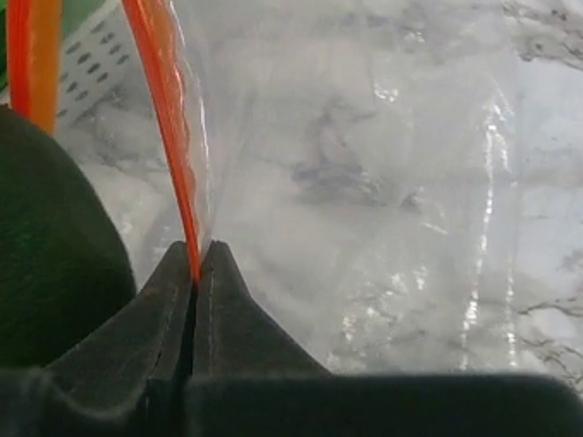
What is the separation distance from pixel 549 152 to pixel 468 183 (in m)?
0.044

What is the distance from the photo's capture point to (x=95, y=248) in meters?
0.129

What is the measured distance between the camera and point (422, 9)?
372 mm

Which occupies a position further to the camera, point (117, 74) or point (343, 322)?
point (117, 74)

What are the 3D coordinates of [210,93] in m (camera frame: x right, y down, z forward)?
(-0.045, -0.069, 0.369)

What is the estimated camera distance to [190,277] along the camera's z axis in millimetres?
119

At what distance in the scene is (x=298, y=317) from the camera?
0.352m

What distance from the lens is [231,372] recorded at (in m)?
0.080

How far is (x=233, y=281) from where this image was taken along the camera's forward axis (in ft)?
0.388

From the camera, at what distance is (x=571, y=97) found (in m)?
0.361

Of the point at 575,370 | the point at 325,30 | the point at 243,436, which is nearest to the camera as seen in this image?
the point at 243,436

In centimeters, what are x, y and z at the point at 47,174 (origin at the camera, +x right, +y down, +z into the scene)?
(-4.7, -0.8, 12.6)

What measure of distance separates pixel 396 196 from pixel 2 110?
257 mm

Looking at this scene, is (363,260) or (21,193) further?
(363,260)

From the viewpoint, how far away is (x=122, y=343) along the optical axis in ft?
0.293

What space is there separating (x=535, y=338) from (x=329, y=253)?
0.108m

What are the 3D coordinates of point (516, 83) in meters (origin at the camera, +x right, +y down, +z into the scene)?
(0.118, -0.072, 0.364)

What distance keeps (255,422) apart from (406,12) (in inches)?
14.43

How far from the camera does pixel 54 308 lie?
118 mm

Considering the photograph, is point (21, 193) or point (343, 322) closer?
point (21, 193)

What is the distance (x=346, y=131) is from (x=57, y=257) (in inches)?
10.24

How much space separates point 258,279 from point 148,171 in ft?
0.277

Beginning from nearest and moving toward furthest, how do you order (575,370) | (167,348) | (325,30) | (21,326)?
(167,348)
(21,326)
(575,370)
(325,30)
